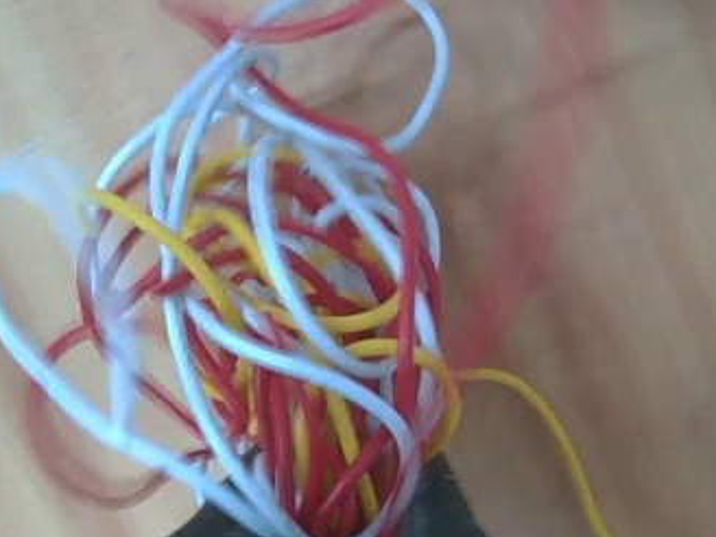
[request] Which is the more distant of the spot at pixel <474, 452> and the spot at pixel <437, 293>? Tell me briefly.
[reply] The spot at pixel <474, 452>, I'd say.
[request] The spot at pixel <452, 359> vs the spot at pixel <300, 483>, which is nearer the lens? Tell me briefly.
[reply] It's the spot at pixel <300, 483>.
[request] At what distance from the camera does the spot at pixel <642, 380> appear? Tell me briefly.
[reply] That's 15.6 centimeters.
